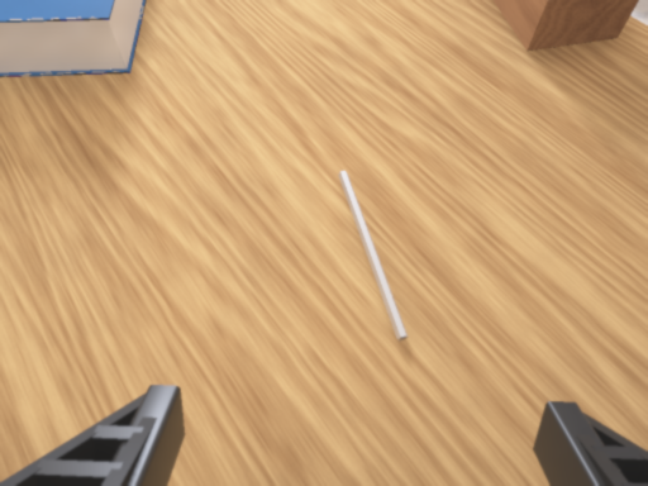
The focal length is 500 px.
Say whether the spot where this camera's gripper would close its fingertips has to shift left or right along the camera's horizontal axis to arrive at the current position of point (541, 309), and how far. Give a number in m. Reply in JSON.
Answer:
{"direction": "right", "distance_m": 0.064}

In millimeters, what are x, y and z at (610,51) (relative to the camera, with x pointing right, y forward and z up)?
(135, 236, 90)

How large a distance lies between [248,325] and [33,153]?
117mm

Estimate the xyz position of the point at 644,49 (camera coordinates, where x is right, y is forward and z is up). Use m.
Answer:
(0.151, 0.236, 0.091)

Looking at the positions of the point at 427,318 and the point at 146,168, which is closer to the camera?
the point at 427,318

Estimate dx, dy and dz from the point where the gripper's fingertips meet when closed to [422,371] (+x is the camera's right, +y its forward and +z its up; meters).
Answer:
(0.022, 0.050, -0.003)

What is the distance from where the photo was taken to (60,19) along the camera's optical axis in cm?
20.1

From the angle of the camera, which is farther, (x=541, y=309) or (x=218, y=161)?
(x=218, y=161)

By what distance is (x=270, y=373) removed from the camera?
0.501 feet

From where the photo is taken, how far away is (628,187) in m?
0.192

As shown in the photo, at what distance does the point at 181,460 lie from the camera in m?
0.140

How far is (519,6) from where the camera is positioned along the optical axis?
0.233 metres

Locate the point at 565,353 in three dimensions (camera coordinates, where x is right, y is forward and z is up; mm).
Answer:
(76, 157, -35)

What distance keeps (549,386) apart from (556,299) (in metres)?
0.031

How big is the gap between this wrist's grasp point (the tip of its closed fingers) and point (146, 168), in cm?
13.7

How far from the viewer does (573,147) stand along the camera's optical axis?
0.203 m

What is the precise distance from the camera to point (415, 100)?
21.7cm

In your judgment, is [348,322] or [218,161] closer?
[348,322]

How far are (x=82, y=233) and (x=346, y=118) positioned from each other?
11.2 centimetres

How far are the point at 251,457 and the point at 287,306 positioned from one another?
47 mm

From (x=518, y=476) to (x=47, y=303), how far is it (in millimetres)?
154

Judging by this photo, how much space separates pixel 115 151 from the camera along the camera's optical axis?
0.656ft

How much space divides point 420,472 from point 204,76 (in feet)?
0.594

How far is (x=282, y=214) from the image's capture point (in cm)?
18.4
